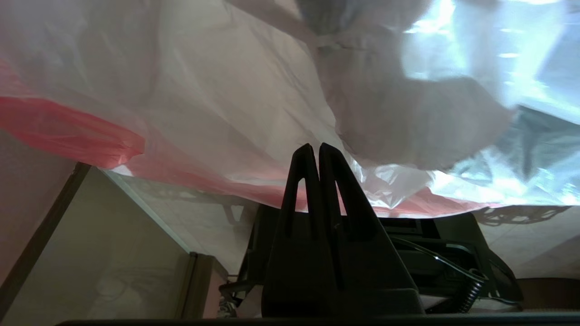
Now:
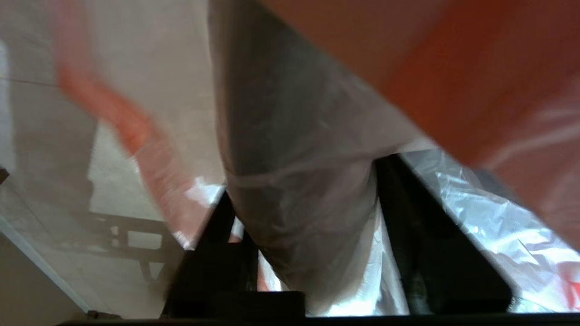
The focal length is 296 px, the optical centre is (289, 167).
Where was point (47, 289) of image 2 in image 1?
[156, 231]
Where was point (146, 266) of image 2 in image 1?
[229, 210]
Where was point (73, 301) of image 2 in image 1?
[176, 243]
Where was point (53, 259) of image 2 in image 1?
[156, 207]
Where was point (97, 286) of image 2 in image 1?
[192, 229]
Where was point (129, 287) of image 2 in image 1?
[218, 230]
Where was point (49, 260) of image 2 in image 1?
[153, 207]
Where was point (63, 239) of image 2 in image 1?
[160, 188]
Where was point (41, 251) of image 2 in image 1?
[146, 200]
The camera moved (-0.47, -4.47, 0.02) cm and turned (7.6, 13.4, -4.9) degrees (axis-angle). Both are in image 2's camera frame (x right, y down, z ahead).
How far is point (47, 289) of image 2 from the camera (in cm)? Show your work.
Match in image 1: (156, 231)
Lens distortion: small
With the camera's turn undone = (156, 231) rotated by (-7.6, -13.4, 4.9) degrees = (45, 270)
Disparity in y = 270 - 289 = -19 px
Pixels from centre = 270 - 167 = 103 px
Depth = (focal length × move down - pixels from centre × move ahead) / disparity = (296 × (-4.47) - 103 × 0.02) / (-19) = (-1323.12 - 2.06) / (-19) = -1325.18 / (-19) = 69.7 cm
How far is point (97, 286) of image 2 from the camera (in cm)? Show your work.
Match in image 1: (192, 229)
Lens distortion: small
With the camera's turn undone = (192, 229) rotated by (-7.6, -13.4, 4.9) degrees = (94, 268)
Disparity in y = 268 - 286 = -18 px
Pixels from centre = 268 - 167 = 101 px
Depth = (focal length × move down - pixels from centre × move ahead) / disparity = (296 × (-4.47) - 101 × 0.02) / (-18) = (-1323.12 - 2.02) / (-18) = -1325.14 / (-18) = 73.6 cm
